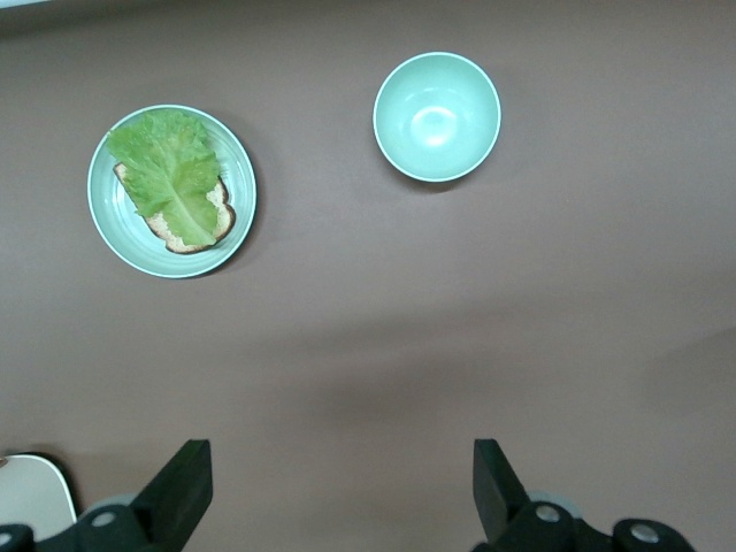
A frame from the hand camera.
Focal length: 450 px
1. Is the mint-green bowl at [438, 106] on the right-hand or left-hand side of the green plate at [123, 230] in this picture?
right
2. For the mint-green bowl at [438, 106] to reach the green plate at [123, 230], which vertical direction in the image does it need to move?
down
3. Would the gripper, opening to 10 inches, be too small for the mint-green bowl at [438, 106]?
no
